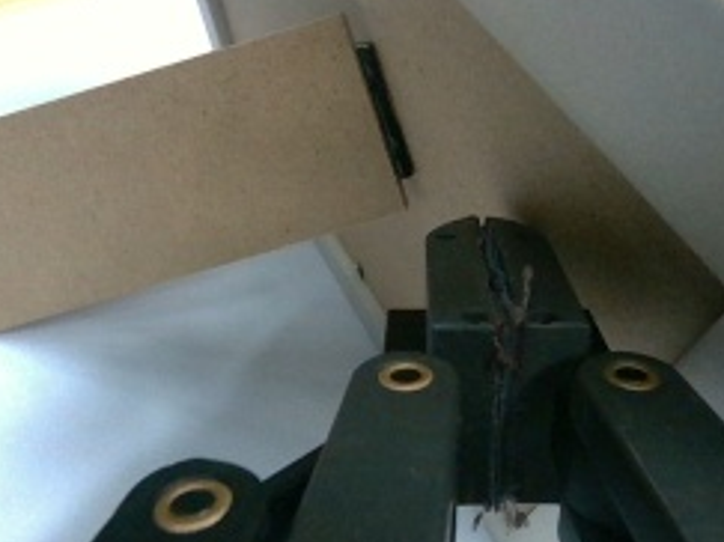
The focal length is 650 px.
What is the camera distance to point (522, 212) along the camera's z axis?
123 millimetres

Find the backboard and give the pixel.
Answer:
(505,150)

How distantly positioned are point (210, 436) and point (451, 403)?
0.16 m

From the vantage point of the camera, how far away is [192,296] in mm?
246

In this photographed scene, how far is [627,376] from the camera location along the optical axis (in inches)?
2.90

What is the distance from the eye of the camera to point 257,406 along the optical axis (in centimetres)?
22.4

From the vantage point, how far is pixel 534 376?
0.08m

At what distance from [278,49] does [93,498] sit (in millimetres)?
139

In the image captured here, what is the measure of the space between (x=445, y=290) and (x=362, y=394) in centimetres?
2.4

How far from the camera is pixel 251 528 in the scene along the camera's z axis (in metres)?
0.06

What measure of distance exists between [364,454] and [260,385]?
17.1cm

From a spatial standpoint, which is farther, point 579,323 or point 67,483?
point 67,483

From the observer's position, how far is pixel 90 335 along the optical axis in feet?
0.75

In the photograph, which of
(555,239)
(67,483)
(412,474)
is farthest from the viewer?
(67,483)

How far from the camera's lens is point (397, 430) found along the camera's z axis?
66 millimetres

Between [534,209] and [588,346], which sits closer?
[588,346]

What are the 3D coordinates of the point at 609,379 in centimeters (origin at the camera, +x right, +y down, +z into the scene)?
(2.8, 1.2, 7.2)

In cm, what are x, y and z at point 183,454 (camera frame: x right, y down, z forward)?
(-5.5, 5.7, 20.9)
